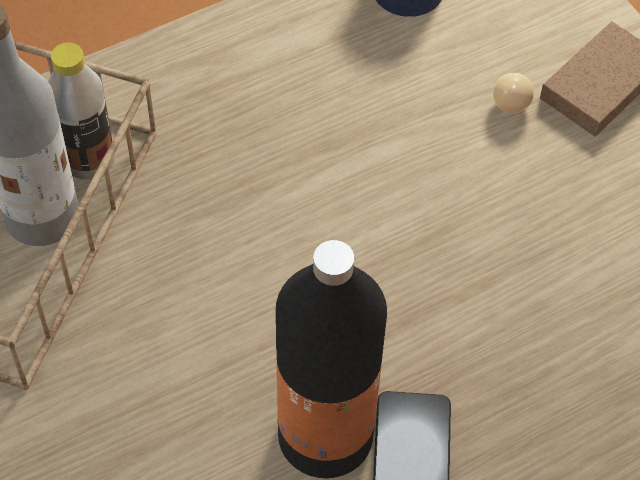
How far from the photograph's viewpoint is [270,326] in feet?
4.560

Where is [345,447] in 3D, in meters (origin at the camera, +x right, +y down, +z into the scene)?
(0.022, 0.181, 1.257)

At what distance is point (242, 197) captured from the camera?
4.821ft

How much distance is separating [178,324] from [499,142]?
0.393 meters

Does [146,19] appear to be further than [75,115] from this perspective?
Yes

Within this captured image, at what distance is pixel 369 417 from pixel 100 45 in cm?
142.9

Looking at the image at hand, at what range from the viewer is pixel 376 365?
45.88 inches

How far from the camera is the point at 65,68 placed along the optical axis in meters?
1.346

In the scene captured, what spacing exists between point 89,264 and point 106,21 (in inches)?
47.59

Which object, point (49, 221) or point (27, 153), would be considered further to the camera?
point (49, 221)

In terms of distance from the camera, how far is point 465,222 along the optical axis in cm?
145.8

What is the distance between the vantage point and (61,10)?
8.383 feet

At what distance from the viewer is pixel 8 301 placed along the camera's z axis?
1.400 m

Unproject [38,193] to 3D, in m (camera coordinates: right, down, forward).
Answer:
(-0.266, -0.044, 1.360)

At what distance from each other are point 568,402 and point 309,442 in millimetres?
265

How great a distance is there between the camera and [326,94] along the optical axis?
60.72 inches
